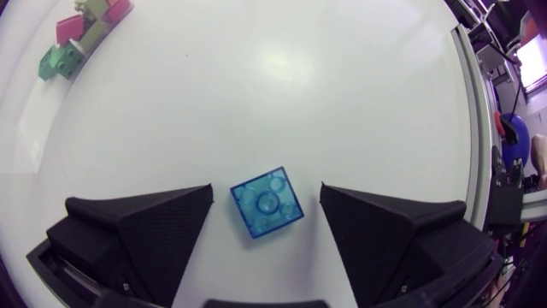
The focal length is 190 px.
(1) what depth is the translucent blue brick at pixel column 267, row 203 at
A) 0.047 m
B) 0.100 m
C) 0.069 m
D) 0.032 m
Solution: B)
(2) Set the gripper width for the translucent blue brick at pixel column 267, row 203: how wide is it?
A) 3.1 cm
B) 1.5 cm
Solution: A)
